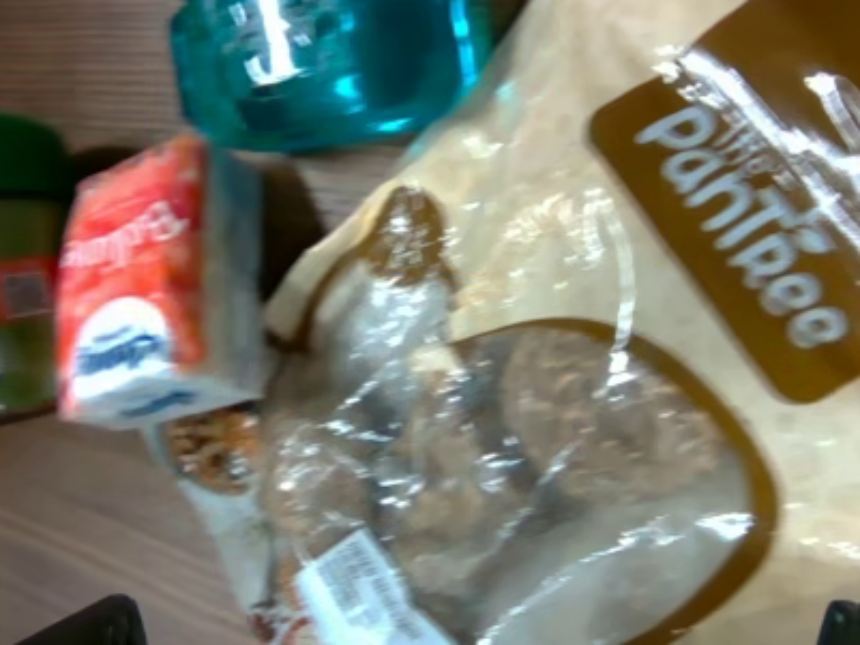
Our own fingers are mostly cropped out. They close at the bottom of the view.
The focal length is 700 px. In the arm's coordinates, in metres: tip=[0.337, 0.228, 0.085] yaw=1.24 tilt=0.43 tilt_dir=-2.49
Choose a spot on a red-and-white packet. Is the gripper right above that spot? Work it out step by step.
Red-and-white packet: at (159, 326)
Where the gripper would land: (578, 492)
Gap right in the image ≈ -0.104 m
Gap up in the image ≈ 0.031 m
Image right, in the arm's axes = (cos(yaw), sin(yaw)) = (cos(1.24), sin(1.24)) = (0.325, 0.946)
Image up, in the arm's axes = (-sin(yaw), cos(yaw)) = (-0.946, 0.325)
Move = gap right × image right + gap up × image up = -0.104 × (0.325, 0.946) + 0.031 × (-0.946, 0.325) = (-0.063, -0.088) m
Target = tip + move = (0.337, 0.228) + (-0.063, -0.088) = (0.274, 0.140) m
Length of the move = √((-0.063)² + (-0.088)²) = 0.108 m
Lined up (within 0.02 m)? 0.108 ≥ 0.02, so no
